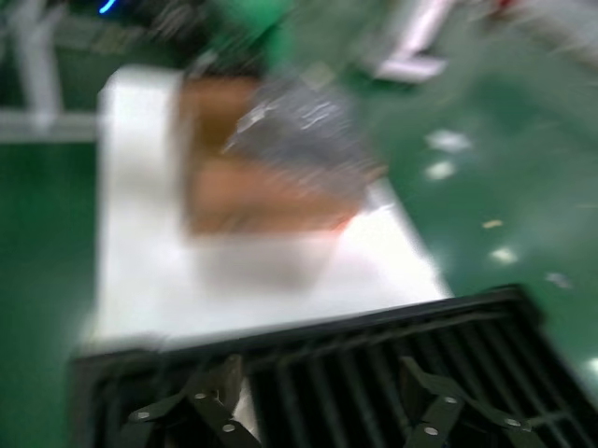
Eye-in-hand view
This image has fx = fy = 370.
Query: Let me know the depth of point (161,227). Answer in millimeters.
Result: Roughly 606 mm.
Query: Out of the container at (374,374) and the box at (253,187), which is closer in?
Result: the container
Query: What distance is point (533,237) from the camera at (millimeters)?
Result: Around 2328 mm.
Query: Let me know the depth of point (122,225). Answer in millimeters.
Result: The depth is 583 mm.
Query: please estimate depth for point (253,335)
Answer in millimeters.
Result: Around 395 mm.
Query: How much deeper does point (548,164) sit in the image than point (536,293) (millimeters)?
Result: Point (548,164) sits 1181 mm further back.
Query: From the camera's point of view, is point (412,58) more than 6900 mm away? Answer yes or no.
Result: No.
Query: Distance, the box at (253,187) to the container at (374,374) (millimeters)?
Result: Best guess: 309 mm.
